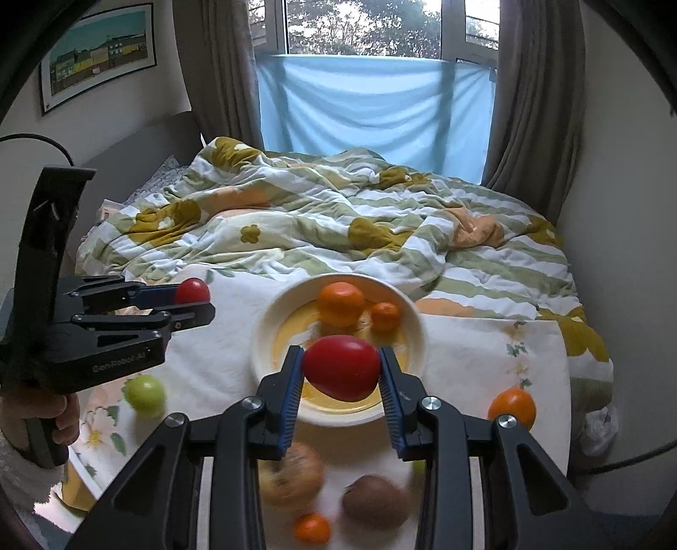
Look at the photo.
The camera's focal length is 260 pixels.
> how far away is the point at (375, 402) from the camera in this shot
No need to be exact.
26 centimetres.
> how far away is the point at (343, 375) from the camera in this shot
No need to be exact.
10 centimetres.
> how far away is the bowl at (416, 338) from the camera in this shot
No need to be exact.
29 centimetres.
> how far away is the point at (406, 202) from the camera in this shot
No need to be exact.
89 centimetres.
> how far away is the point at (416, 182) from the camera in this shot
No need to be exact.
97 centimetres.
> how far away is the point at (304, 389) from the camera in this shot
No need to be exact.
27 centimetres.
> Can you tell if the point at (387, 140) is closer to the camera than the point at (118, 245)? (yes/no)
No.
